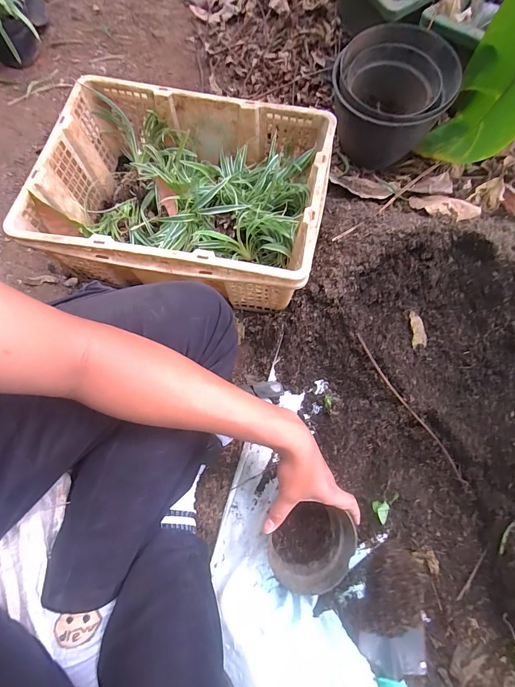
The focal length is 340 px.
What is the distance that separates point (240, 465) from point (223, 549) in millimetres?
129

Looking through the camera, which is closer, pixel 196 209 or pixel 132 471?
pixel 132 471

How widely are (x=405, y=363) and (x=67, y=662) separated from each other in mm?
605

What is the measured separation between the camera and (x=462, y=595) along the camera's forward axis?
0.51 meters

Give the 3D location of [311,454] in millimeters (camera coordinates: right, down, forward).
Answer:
(69, 141, 428)

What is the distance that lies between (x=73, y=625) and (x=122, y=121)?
0.83 meters

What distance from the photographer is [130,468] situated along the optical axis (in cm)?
40.6

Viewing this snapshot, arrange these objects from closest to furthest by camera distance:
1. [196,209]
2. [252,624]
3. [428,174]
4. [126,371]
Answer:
[126,371] < [252,624] < [196,209] < [428,174]

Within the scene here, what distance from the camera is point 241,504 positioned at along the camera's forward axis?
0.56 metres

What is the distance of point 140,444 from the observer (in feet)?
1.33

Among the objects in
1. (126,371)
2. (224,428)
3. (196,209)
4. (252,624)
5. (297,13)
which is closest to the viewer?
(126,371)

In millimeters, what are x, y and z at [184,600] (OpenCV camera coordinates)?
(-87, 305, 402)

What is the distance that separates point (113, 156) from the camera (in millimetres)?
732

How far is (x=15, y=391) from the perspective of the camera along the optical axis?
287 mm

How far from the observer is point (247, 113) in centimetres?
61.2

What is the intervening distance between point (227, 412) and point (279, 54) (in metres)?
0.93

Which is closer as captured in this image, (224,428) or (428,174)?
(224,428)

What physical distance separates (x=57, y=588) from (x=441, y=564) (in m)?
0.53

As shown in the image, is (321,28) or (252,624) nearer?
(252,624)

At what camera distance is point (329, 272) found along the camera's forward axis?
616 mm

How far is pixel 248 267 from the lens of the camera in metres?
0.49

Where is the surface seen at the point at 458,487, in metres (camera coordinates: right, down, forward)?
(0.320, 0.229, 0.538)

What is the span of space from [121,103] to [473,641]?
3.448 ft
